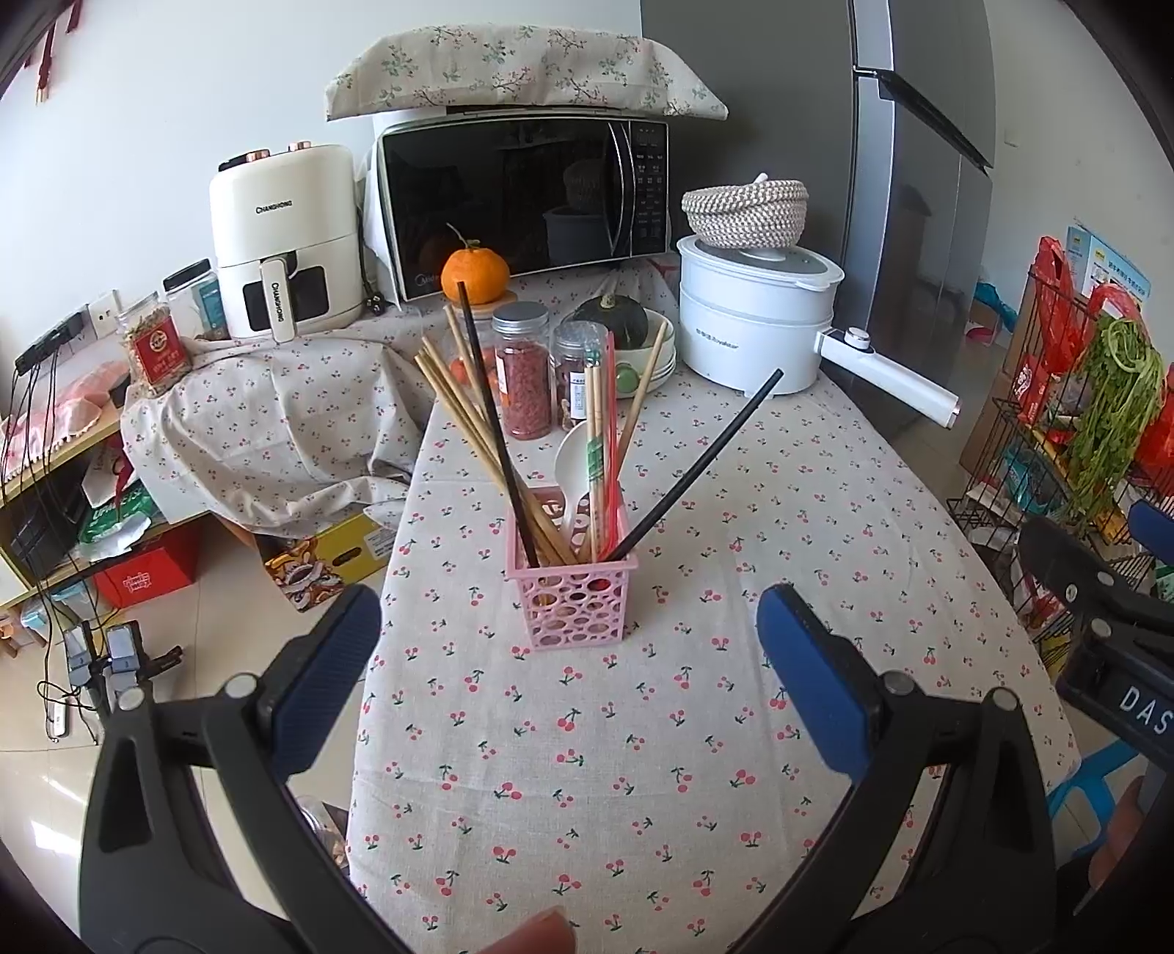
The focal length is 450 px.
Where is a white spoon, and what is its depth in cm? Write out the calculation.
Pixel: (572, 452)
Edge pixels: (570, 431), (573, 530)
Size in pixels = sqrt((573 - 570)^2 + (530 - 431)^2) = 99 px
Real size: about 6.7 cm
Distance from the camera = focal length * real size / size in pixels = 450 * 6.7 / 99 = 30.5 cm
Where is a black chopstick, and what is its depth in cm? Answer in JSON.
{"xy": [633, 538], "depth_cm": 25.2}
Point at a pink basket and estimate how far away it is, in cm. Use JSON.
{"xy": [577, 604], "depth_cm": 28.1}
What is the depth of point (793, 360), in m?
0.523
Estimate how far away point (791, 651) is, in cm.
8.8
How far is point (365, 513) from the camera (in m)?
0.684
